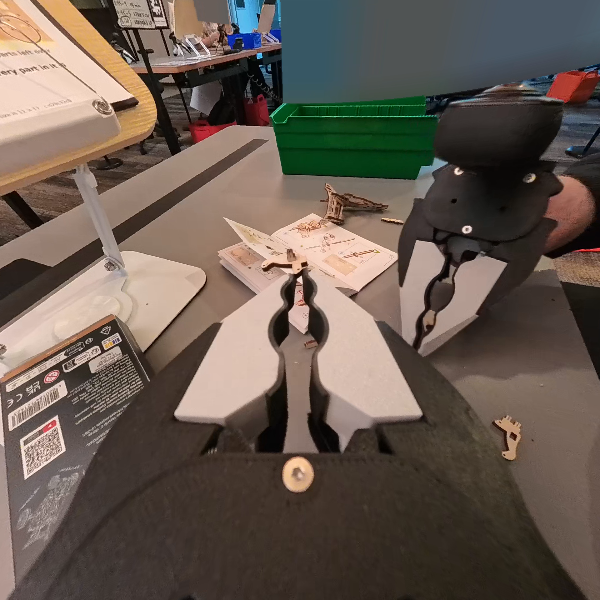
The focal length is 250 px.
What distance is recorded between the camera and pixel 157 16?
8.556ft

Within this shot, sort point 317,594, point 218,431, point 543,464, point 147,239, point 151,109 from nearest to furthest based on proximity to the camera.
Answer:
point 317,594
point 218,431
point 543,464
point 151,109
point 147,239

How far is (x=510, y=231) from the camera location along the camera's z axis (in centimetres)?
16.7

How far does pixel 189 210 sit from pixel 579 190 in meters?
0.486

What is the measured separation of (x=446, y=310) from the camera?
0.641ft

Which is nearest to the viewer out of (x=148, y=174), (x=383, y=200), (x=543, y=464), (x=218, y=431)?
(x=218, y=431)

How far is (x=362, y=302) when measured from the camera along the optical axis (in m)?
0.281

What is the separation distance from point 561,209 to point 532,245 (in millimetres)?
69

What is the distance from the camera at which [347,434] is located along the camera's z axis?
0.070 m

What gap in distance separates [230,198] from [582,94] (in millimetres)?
5164

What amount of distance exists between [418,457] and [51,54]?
343mm

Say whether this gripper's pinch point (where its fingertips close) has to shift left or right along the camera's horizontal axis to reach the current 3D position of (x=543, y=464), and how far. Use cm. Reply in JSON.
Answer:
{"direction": "right", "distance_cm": 16.8}

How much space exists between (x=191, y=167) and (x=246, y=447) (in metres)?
0.665

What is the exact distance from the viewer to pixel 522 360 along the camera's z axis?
0.739ft

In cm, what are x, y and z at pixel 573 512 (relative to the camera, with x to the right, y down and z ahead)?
(17.0, 13.2, 15.7)

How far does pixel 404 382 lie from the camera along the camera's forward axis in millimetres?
72

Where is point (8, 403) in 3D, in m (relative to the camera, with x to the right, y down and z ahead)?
(-0.224, 0.080, 0.194)

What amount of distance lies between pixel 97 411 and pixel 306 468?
0.207m

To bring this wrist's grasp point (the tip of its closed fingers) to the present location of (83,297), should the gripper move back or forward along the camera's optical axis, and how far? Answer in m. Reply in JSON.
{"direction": "forward", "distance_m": 0.149}

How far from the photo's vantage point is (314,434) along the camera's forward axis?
7.64 inches

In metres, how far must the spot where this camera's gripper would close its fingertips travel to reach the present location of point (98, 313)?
0.254

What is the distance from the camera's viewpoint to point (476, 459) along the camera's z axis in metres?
0.055

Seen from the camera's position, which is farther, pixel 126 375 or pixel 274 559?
pixel 126 375

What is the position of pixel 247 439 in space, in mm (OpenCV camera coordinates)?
(-15, 39, 70)

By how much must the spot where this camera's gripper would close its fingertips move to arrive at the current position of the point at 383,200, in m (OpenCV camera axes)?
(0.142, -0.154, 0.279)

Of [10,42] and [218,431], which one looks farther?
[10,42]
